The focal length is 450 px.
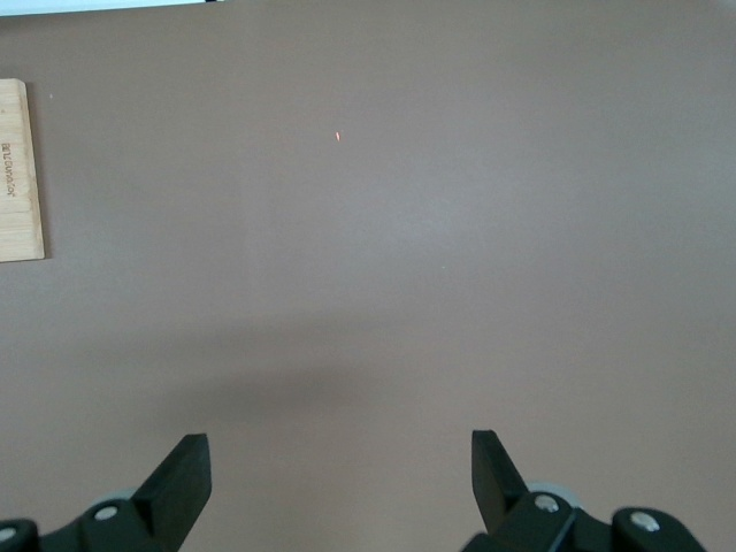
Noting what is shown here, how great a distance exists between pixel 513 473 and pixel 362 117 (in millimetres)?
567

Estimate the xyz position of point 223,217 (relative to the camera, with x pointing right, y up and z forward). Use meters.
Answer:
(-0.205, 0.083, 0.617)

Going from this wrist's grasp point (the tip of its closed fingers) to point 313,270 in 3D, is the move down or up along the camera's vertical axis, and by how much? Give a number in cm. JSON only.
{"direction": "up", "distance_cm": 6.9}

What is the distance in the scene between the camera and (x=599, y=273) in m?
0.63

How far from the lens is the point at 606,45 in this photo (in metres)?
0.61

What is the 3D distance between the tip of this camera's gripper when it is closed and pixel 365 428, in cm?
49.4

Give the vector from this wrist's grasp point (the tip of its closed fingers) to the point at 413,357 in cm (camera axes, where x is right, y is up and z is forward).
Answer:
(7.1, -5.2, 46.7)

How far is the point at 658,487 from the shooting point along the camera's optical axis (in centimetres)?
64.6

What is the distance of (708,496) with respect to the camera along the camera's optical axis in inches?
25.52

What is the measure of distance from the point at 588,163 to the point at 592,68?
0.13m

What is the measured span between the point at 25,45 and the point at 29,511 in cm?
64.9

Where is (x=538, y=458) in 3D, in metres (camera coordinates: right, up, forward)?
(0.243, -0.261, 0.640)

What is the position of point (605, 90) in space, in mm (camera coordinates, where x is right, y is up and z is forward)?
(328, 263, 618)

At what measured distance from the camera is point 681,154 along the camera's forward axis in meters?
0.62

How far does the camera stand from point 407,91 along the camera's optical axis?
61.3cm

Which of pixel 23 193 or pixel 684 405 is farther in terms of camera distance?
pixel 684 405

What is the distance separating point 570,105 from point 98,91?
65.5 cm

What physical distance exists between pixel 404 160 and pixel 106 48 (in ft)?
1.43

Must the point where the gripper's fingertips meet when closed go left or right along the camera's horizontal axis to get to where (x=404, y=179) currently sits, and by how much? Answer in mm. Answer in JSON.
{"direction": "right", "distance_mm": 57}

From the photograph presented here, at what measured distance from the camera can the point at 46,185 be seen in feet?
2.00

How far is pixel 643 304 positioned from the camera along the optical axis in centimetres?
63.3

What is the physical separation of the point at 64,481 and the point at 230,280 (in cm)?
37.5

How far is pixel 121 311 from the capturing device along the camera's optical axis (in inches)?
24.41
